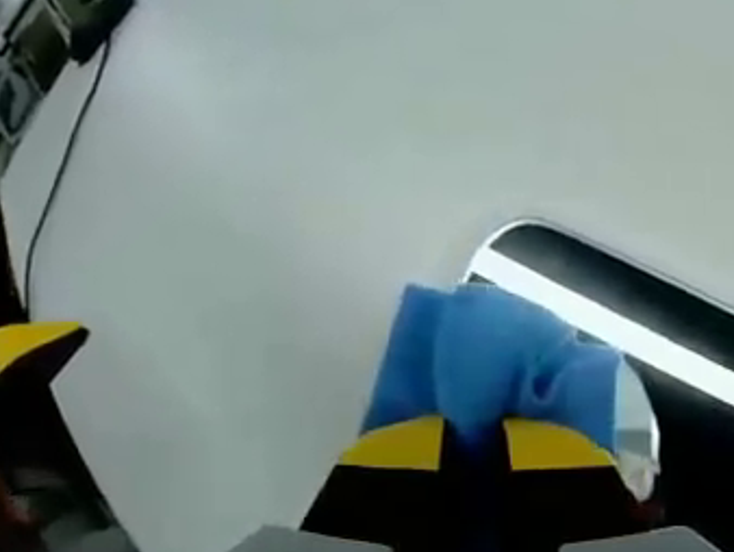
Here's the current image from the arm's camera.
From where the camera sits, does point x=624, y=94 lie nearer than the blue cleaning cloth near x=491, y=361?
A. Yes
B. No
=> B
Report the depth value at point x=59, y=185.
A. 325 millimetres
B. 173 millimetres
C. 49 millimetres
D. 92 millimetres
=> A
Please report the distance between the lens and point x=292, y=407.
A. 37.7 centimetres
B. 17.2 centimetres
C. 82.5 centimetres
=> B
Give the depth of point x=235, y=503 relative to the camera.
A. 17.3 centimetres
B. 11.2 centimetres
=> A
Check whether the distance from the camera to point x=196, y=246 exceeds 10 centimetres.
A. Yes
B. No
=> A
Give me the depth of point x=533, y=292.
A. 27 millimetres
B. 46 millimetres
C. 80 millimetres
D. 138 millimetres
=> D
